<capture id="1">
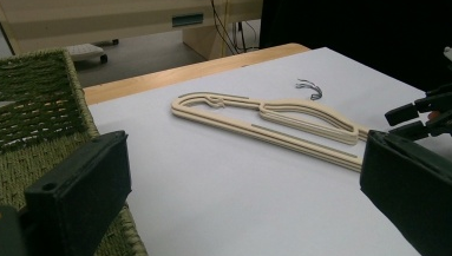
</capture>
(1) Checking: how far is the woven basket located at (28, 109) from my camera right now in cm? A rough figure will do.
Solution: 31 cm.
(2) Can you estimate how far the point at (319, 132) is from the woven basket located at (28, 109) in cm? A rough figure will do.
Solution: 40 cm.
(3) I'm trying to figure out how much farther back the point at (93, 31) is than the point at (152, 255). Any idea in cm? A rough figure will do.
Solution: 106 cm.
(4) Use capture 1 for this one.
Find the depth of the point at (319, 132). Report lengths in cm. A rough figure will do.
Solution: 40 cm.
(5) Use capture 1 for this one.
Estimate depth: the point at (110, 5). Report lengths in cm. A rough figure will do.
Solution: 127 cm.
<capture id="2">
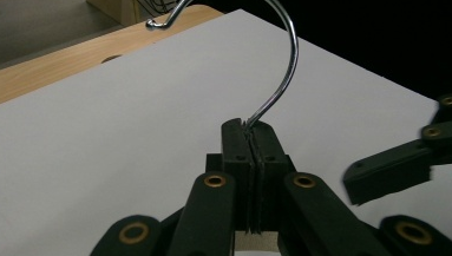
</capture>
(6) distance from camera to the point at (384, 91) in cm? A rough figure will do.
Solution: 35 cm.
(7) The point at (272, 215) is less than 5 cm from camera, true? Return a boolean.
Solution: False
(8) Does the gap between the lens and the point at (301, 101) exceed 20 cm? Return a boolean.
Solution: True
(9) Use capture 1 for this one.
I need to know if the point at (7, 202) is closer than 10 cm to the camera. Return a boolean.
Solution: False
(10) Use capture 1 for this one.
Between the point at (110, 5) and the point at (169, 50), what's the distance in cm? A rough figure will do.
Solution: 82 cm.
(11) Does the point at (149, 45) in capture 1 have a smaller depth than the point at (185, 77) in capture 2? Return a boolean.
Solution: False
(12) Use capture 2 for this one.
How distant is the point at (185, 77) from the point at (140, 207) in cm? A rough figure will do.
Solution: 18 cm.
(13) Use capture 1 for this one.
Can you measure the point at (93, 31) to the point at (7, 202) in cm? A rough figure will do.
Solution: 127 cm.
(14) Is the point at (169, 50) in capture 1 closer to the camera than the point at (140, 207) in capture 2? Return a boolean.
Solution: False
